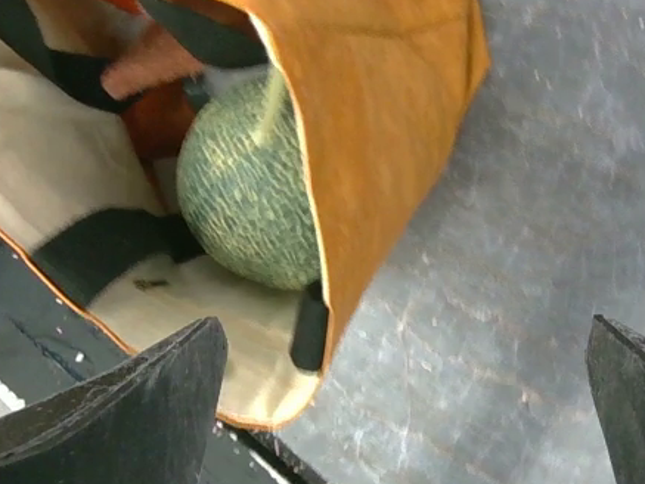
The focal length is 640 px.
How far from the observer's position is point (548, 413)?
0.435 meters

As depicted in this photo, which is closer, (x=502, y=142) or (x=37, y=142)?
(x=37, y=142)

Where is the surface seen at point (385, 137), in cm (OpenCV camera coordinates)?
(3.1, -5.0, 30.4)

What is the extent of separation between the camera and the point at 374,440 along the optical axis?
48.5cm

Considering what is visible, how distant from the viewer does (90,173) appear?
36.3cm

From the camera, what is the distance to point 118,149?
1.331ft

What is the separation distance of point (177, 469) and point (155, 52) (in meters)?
0.270

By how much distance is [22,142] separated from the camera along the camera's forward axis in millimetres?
334

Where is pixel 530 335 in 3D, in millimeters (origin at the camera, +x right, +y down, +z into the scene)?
(150, 67, 440)

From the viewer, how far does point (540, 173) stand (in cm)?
43.8

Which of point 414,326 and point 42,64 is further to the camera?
point 414,326

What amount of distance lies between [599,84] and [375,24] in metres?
0.192

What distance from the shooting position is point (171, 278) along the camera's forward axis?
0.346 metres

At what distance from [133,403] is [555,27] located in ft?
1.382

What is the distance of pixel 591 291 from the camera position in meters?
0.424

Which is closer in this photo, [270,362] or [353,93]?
[353,93]

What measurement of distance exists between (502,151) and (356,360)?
7.60 inches

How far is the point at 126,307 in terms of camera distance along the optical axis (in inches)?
11.68

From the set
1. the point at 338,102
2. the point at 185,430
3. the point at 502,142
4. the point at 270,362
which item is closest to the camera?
the point at 185,430

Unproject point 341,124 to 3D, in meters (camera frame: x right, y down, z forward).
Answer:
(0.009, -0.047, 0.260)

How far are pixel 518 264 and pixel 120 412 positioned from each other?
15.09 inches

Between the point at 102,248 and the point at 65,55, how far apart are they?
0.450ft

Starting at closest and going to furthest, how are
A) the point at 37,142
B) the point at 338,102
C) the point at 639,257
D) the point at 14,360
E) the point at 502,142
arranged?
1. the point at 338,102
2. the point at 37,142
3. the point at 639,257
4. the point at 502,142
5. the point at 14,360
